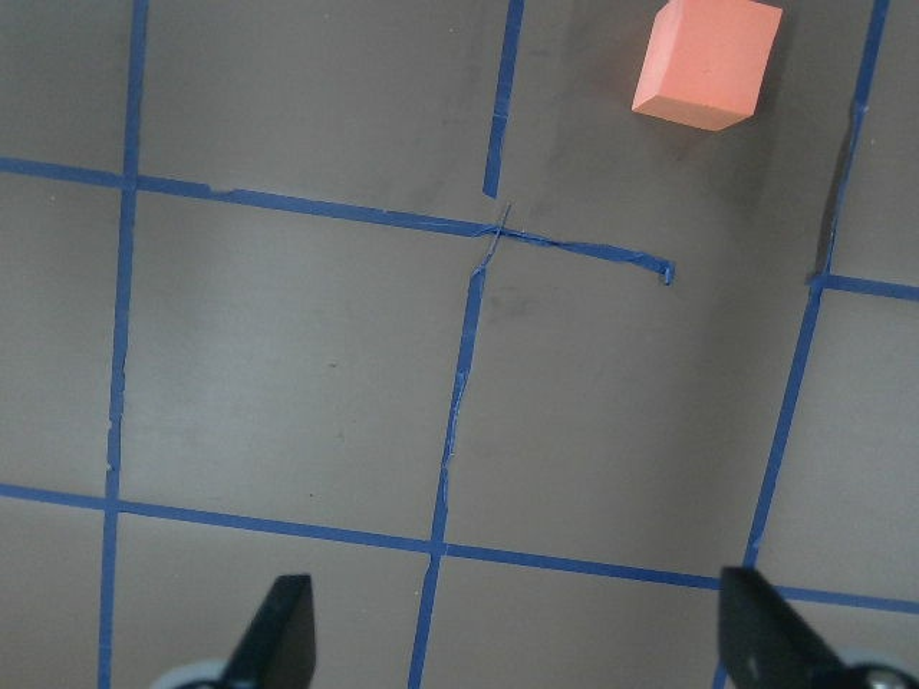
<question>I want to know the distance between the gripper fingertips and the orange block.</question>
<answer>0.346 meters</answer>
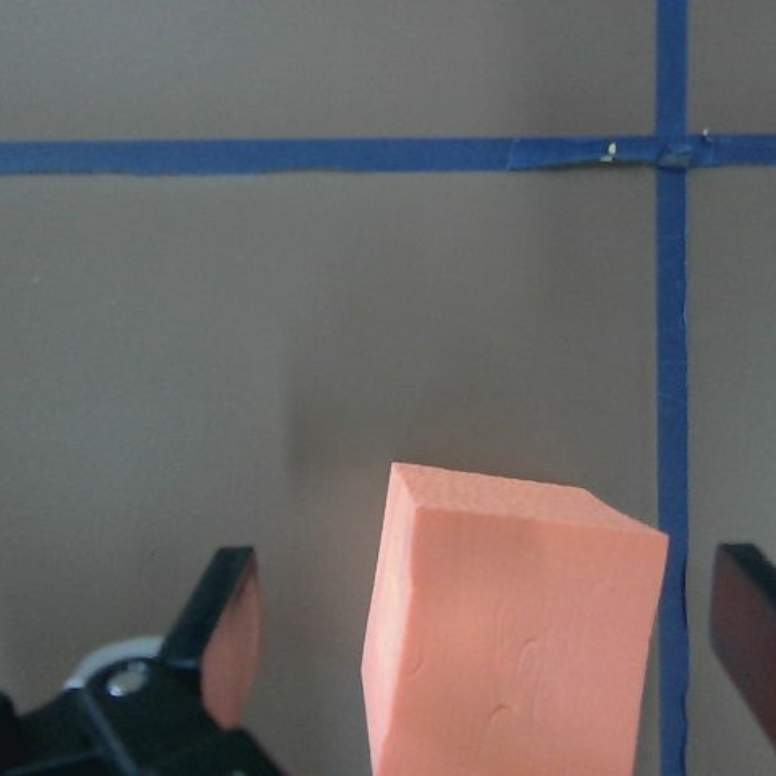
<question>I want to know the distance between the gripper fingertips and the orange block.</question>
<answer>0.011 meters</answer>
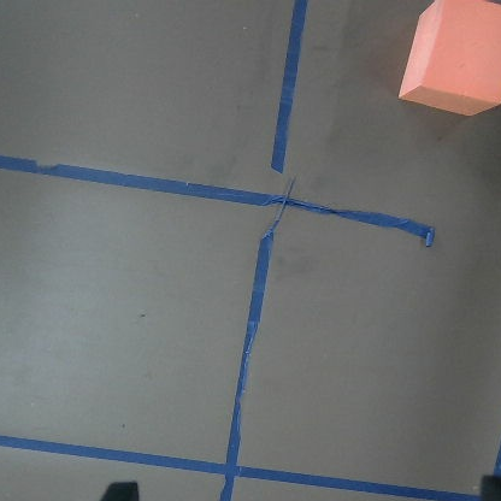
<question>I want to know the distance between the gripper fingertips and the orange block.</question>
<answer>0.335 meters</answer>
